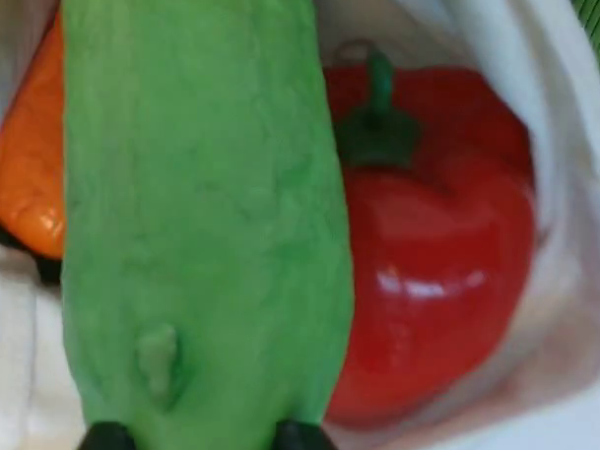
Pixel (554, 140) lies at roughly 17.3 cm from the camera.
From where the picture was taken, pixel (197, 120) is about 12.0 cm away.
The segment joining pixel (292, 436) and pixel (99, 269) has a length of 3.3 cm.
From where the picture was taken, pixel (595, 9) is about 34.1 cm away.
Taking pixel (292, 436) as the reference, pixel (15, 35) is farther away by 10.1 cm.
As the crow flies, pixel (197, 120) to pixel (554, 140) is 8.0 cm.
The distance from the camera to pixel (579, 62) minus the distance to pixel (99, 269) comes out to 5.4 cm.
